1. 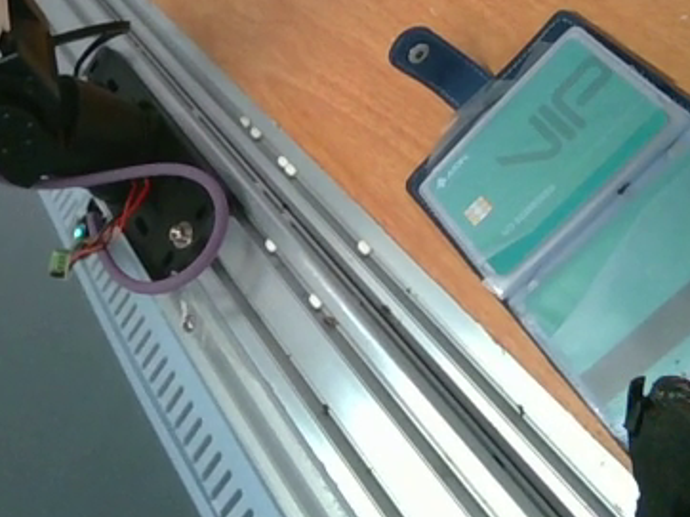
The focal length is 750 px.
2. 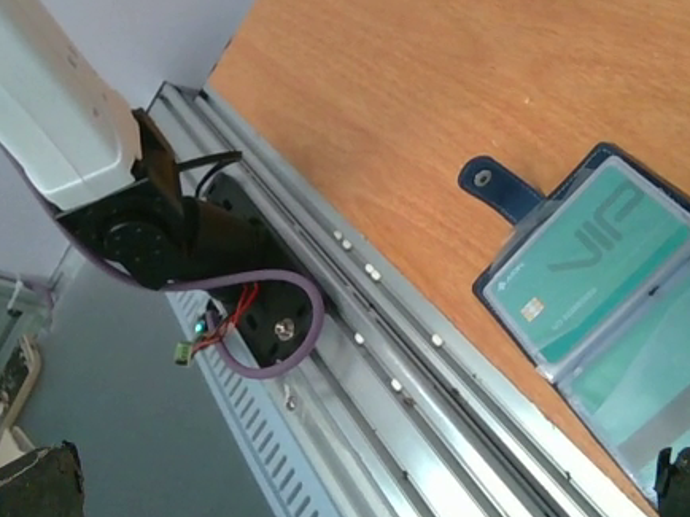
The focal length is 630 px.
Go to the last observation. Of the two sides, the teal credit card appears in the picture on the right.
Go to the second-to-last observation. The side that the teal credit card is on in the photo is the right.
